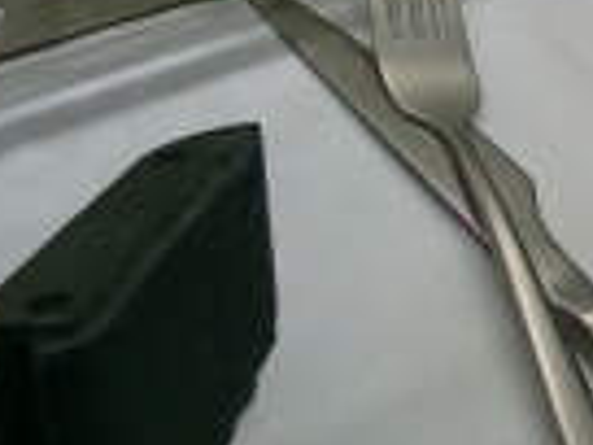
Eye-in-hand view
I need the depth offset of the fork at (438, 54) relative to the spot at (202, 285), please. approx. 139 mm
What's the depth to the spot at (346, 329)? approx. 189 mm
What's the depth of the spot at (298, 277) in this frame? approx. 195 mm
